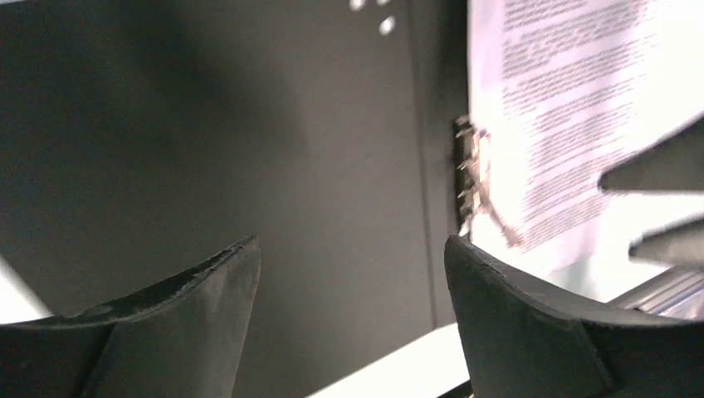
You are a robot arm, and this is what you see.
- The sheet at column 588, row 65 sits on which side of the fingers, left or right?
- Right
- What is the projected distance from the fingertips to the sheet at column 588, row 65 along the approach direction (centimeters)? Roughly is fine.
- Roughly 17 cm
